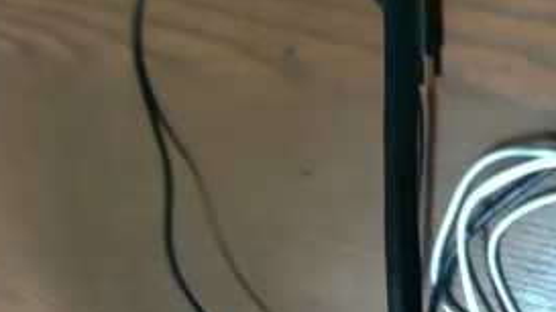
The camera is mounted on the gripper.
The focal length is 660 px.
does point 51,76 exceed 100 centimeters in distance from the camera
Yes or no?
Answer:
no
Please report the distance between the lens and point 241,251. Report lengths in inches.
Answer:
Maybe 14.4 inches.
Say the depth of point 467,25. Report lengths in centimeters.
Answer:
Around 26.1 centimeters.
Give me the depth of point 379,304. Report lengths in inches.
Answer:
Estimated at 12.3 inches.
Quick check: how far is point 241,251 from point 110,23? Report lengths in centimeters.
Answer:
Best guess: 15.3 centimeters.
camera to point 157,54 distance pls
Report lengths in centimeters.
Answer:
I'd estimate 38.3 centimeters.
